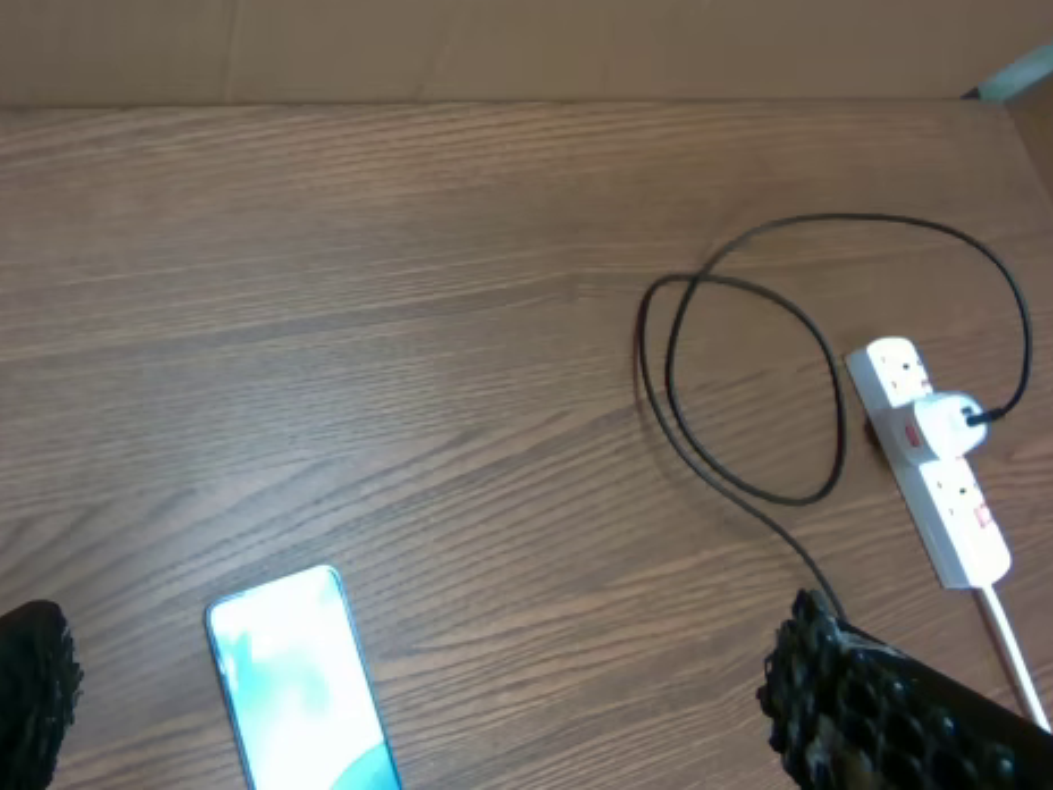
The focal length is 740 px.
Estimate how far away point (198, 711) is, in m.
0.389
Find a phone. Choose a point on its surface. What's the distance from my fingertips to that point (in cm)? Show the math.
Where the fingertips would meet: at (428, 644), depth: about 9.5 cm
Phone: at (280, 627), depth: about 40.9 cm
Forward = object depth - fingertip depth = 40.9 - 9.5 = 31.4 cm
Right of the fingertips: about -8.5 cm
Down from the fingertips: about 10.2 cm
Distance = sqrt(forward^2 + right^2 + down^2) = sqrt(31.4^2 + (-8.5)^2 + 10.2^2) = 34.1 cm
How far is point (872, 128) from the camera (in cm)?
75.3
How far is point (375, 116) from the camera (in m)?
0.550
